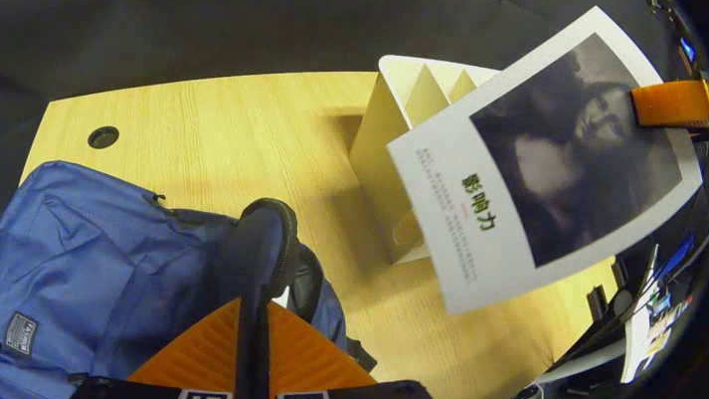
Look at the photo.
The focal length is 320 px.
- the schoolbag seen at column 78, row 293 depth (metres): 0.198
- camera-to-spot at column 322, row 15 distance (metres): 0.480
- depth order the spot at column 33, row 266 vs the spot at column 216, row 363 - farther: spot at column 33, row 266
